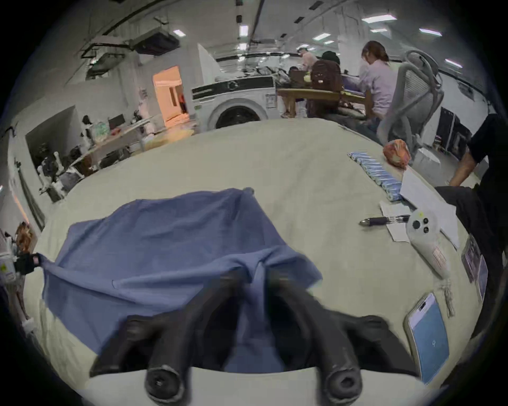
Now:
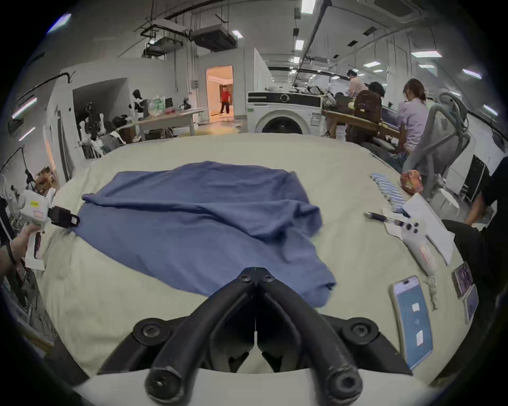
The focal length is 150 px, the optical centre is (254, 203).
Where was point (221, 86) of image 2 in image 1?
[171, 89]
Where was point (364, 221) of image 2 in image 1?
[362, 233]
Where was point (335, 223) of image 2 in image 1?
[324, 254]
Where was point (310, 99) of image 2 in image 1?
[261, 81]
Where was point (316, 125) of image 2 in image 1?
[272, 107]
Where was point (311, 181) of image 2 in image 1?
[278, 186]
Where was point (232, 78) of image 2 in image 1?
[180, 79]
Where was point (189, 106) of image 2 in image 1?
[140, 118]
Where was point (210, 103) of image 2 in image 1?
[162, 109]
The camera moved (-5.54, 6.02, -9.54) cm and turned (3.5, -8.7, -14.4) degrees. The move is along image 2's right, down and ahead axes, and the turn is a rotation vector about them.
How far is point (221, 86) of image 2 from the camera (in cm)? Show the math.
Match in image 1: (171, 89)
Lens distortion: too large to triangulate
Depth by eye ≈ 482.5 cm
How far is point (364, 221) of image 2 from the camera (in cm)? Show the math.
Match in image 1: (362, 233)
Lens distortion: too large to triangulate
Depth by eye ≈ 24.5 cm
